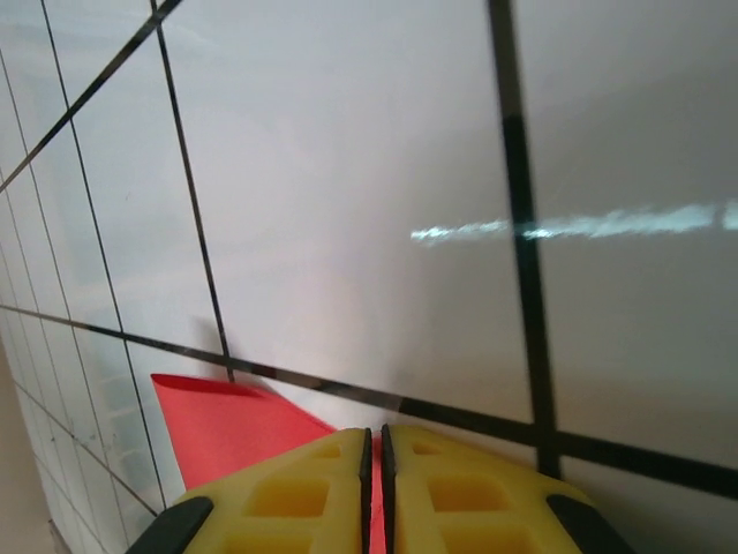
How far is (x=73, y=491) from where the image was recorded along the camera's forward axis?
1.403 ft

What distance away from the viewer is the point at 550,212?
2.44 inches

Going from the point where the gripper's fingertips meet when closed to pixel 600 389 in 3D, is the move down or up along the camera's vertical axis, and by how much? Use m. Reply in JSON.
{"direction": "up", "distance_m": 0.020}

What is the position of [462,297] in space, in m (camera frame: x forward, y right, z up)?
(0.075, 0.016, -0.003)

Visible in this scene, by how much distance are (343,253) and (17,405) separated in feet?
2.33

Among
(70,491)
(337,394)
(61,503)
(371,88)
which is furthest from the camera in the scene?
(61,503)

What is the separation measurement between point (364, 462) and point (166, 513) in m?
0.03

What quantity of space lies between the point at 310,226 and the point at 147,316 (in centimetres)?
11.6

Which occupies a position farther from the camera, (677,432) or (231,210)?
(231,210)

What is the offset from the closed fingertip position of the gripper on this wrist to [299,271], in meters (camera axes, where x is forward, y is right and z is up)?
(0.011, -0.018, 0.037)

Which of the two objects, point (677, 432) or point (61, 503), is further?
point (61, 503)

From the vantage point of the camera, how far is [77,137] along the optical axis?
0.19 metres

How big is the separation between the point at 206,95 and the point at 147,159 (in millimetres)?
47

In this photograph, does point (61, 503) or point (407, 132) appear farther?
point (61, 503)

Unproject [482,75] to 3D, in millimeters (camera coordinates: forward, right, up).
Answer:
(64, 16, 29)

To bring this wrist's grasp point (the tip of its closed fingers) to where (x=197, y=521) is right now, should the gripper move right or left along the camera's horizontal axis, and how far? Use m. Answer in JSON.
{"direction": "left", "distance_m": 0.024}

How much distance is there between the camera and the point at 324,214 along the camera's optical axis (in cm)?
9.4

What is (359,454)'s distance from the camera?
0.08 metres

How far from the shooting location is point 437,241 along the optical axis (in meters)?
0.08

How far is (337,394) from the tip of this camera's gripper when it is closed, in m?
0.02

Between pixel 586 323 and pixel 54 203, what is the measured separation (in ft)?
0.91

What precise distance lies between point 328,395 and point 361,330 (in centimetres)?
2.3

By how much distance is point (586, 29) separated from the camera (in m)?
0.05

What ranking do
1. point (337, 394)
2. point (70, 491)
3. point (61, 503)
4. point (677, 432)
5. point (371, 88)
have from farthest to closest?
point (61, 503) → point (70, 491) → point (337, 394) → point (371, 88) → point (677, 432)

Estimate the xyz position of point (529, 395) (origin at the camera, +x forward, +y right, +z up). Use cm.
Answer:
(7.0, 2.5, -1.8)

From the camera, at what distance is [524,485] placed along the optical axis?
0.215 feet

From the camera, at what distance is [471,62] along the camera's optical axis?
0.07 m
